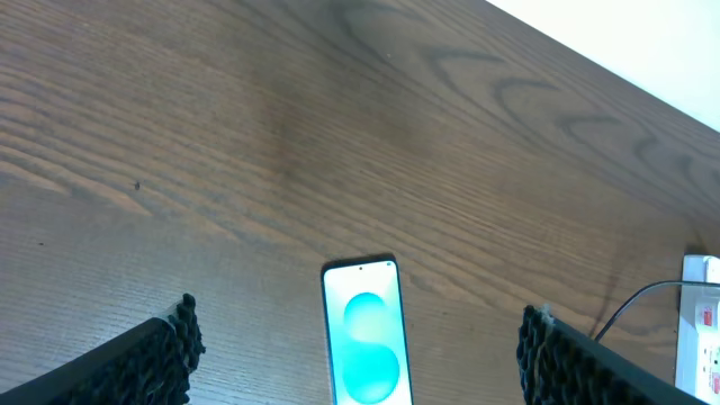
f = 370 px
Give the depth of the spot at pixel <495, 199> relative to the camera.
41.1 cm
What's the length of the vector from the spot at pixel <514, 303> to the spot at pixel <330, 376>?
21.7 cm
Estimate depth: the spot at pixel <330, 376>.
33.0 cm
I need to know which is nearer the camera, the spot at pixel <514, 303> or the spot at pixel <2, 180>.
the spot at pixel <2, 180>
From where this photo was taken, how far away is the spot at pixel <419, 143>?
38.6 cm
